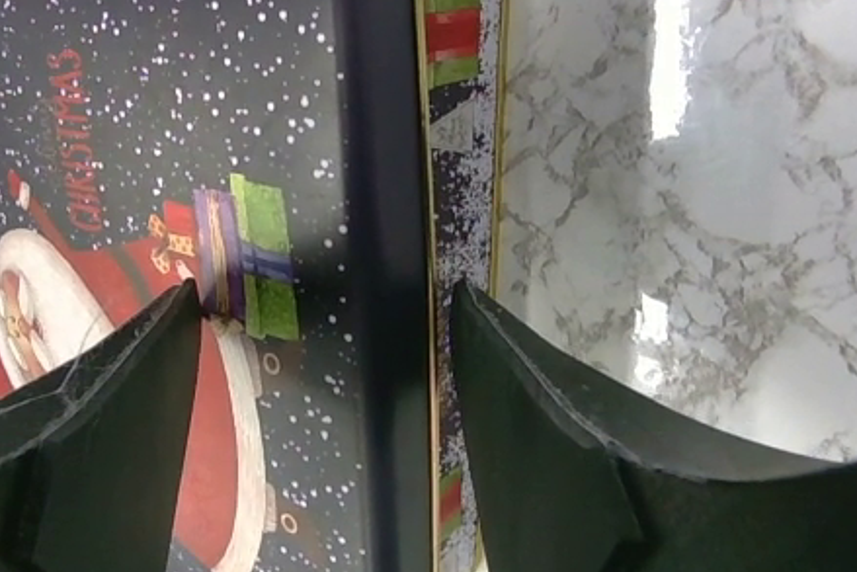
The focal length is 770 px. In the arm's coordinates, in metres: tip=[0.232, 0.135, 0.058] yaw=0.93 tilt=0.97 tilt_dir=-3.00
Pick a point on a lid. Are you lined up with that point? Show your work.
Lid: pixel (141, 81)
Spot straight below the gripper: (322, 305)
Error right in the image: about -0.031 m
Error up in the image: about 0.043 m
Image right, in the arm's axes = (cos(yaw), sin(yaw)) = (cos(0.93), sin(0.93)) = (0.598, 0.802)
Image up, in the arm's axes = (-sin(yaw), cos(yaw)) = (-0.802, 0.598)
Move = error right * image right + error up * image up = -0.031 * (0.598, 0.802) + 0.043 * (-0.802, 0.598) = (-0.053, 0.001) m
Goal = tip + move = (0.232, 0.135) + (-0.053, 0.001) = (0.179, 0.136) m
Length of the move = sqrt((-0.053)^2 + 0.001^2) = 0.053 m
Lined up (within 0.02 m)? 0.053 >= 0.02, so no
